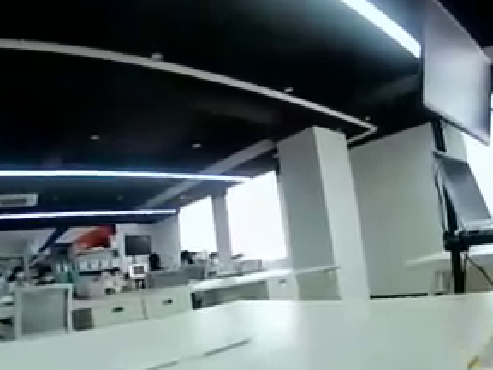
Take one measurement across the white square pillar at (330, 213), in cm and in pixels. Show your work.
Physical size ≈ 103.0 cm
Endpoints: (284, 219), (356, 210)
Apparent size = √((356 - 284)² + (219 - 210)²) = 73 px
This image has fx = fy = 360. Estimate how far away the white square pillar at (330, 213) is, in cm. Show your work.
Depth = focal length · physical size / apparent size = 360 · 103.0 / 73 = 507.9 cm
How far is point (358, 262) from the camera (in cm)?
501.6
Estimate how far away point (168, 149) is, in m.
5.085
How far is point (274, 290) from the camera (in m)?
3.562
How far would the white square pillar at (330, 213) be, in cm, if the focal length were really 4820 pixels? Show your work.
Depth = focal length · physical size / apparent size = 4820 · 103.0 / 73 = 6800.8 cm
